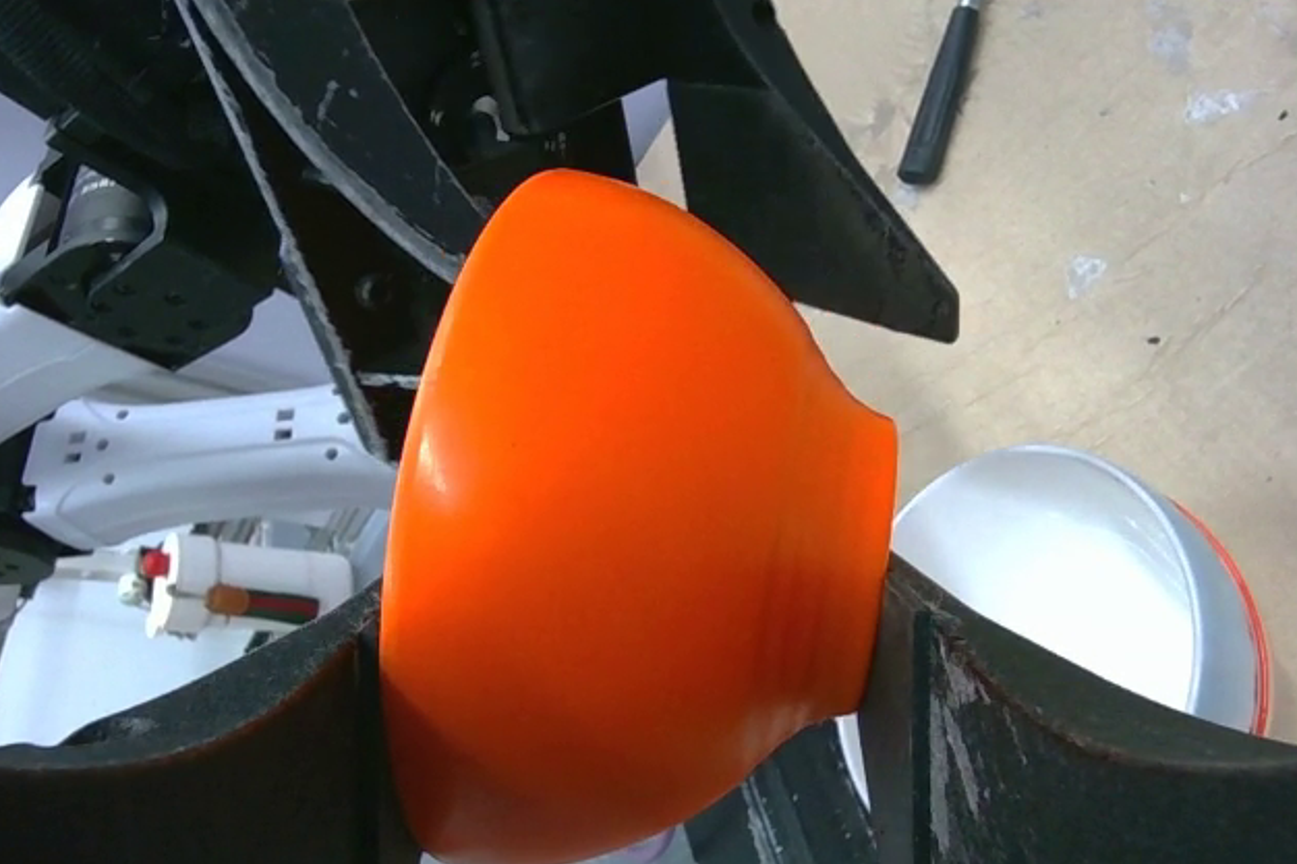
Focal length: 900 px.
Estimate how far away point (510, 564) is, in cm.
9.8
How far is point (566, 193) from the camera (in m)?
0.12
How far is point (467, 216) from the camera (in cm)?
15.1
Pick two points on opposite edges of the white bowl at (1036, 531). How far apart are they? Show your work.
Real size: about 9.5 cm
Edges: (937, 481), (1264, 654)
Size in the image = sqrt((1264 - 937)^2 + (654 - 481)^2) = 370 px
